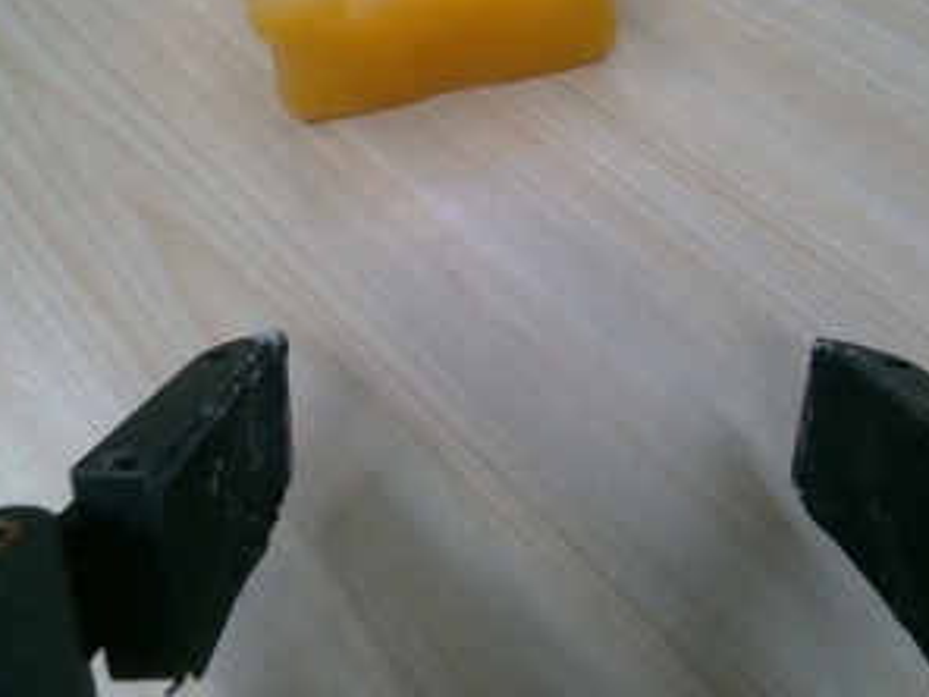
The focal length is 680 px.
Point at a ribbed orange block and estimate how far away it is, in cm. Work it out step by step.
Location: (397, 23)
Edge pixels: (258, 31), (613, 31)
Apparent size = 613 − 258 = 355 px
Real size ≈ 7.0 cm
Distance from the camera = focal length × real size ÷ apparent size = 680 × 7.0 ÷ 355 = 13.4 cm
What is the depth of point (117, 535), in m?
0.061
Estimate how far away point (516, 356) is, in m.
0.121
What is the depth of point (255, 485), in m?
0.080
